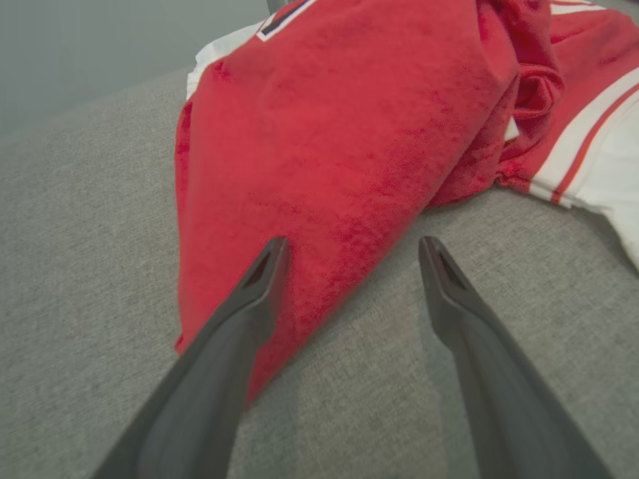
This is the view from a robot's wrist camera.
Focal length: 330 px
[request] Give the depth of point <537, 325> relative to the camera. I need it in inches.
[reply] I'd estimate 4.3 in.
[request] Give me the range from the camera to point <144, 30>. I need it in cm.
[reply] The camera is 50.2 cm from point <144, 30>.
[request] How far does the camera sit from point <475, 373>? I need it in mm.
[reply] It's 64 mm away.
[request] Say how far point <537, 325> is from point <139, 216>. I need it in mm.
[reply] approx 181 mm
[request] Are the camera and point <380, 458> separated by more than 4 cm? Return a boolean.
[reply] True
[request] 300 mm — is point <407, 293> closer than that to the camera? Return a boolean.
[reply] True
